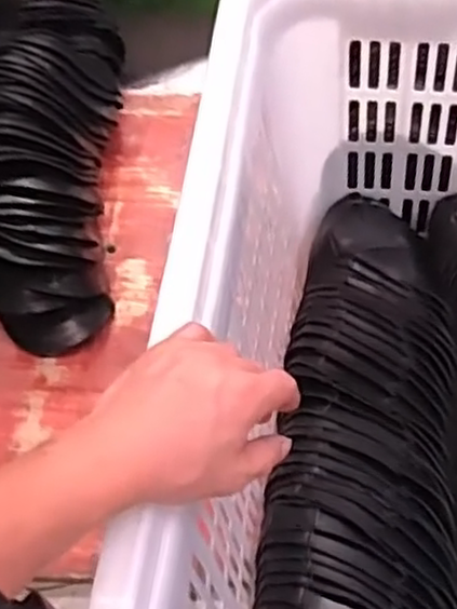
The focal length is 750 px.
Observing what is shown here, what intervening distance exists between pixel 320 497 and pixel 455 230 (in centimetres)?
33.8

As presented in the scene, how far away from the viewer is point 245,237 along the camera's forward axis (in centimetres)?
62.5

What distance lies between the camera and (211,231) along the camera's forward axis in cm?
53.2

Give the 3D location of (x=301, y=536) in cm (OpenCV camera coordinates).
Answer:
(6.4, 20.4, 63.1)

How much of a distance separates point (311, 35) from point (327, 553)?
1.593 feet

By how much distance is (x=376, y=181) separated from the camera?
2.841 ft

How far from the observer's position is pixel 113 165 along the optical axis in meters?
1.21

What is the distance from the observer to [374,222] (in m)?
0.86

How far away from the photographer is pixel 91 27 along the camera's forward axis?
1.20m

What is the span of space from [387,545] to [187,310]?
288 millimetres

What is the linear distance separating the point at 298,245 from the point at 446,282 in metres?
0.18

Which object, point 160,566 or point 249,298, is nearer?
point 160,566

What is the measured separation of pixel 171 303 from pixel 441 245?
0.43m

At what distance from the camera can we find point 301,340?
0.78 meters

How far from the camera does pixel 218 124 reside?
1.948 feet

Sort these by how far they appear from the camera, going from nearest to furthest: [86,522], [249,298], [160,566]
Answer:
[86,522], [160,566], [249,298]

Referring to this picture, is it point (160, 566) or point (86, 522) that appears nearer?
point (86, 522)

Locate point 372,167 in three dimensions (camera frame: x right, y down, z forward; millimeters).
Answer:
(162, -149, 855)

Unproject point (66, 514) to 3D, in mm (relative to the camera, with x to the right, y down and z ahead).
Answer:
(-75, 99, 346)

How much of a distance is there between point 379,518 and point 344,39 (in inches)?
17.95

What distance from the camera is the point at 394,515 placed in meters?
0.62

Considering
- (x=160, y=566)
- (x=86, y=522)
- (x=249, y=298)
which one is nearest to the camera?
(x=86, y=522)
